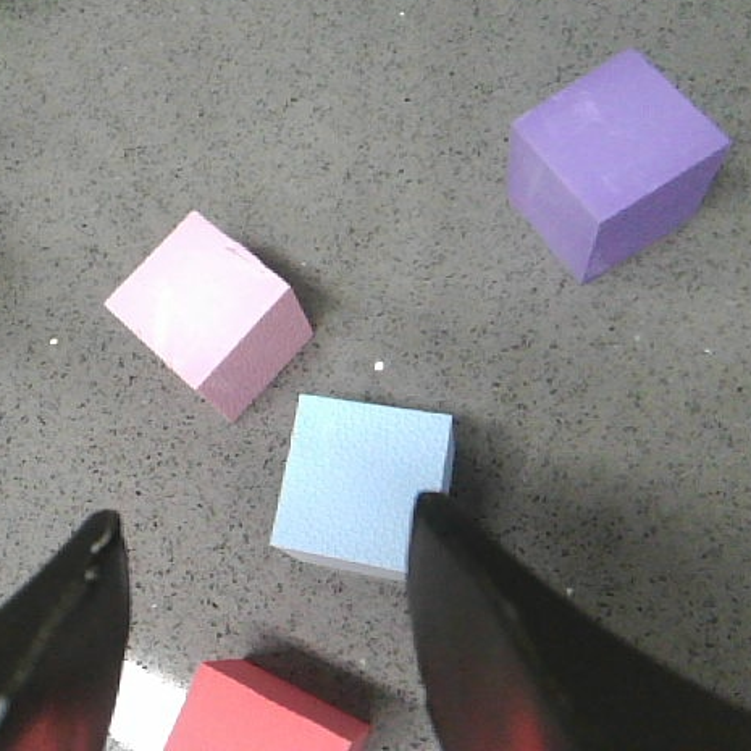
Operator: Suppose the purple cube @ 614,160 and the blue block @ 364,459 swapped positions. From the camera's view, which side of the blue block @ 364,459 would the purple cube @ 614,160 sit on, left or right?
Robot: Left.
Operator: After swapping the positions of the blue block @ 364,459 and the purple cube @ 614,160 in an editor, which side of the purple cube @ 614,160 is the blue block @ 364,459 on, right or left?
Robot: Right.
